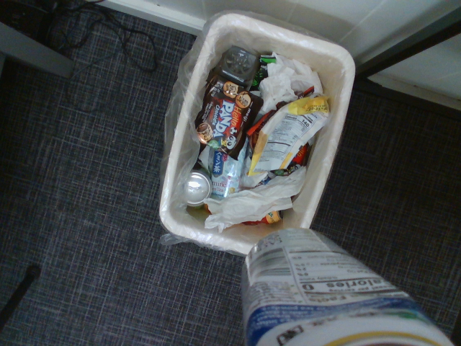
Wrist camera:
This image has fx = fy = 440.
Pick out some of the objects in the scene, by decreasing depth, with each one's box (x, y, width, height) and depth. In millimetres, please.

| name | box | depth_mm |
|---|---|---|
| black cable | [48, 0, 110, 112] | 974 |
| crumpled white tissue | [205, 167, 101, 65] | 686 |
| yellow snack wrapper | [248, 95, 81, 81] | 661 |
| Hello Panda snack bag | [195, 75, 68, 85] | 660 |
| crumpled white tissue | [259, 53, 64, 61] | 654 |
| white trash bin | [159, 12, 196, 243] | 625 |

